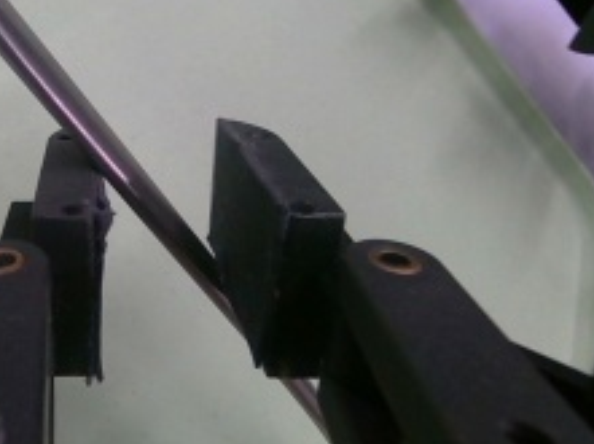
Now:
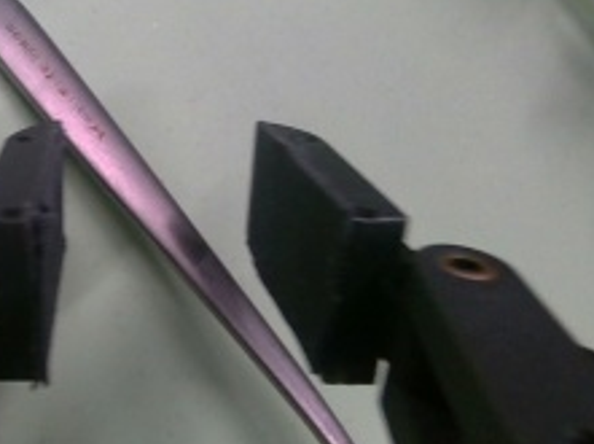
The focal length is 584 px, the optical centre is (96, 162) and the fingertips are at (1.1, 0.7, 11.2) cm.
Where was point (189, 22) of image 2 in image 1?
[134, 70]
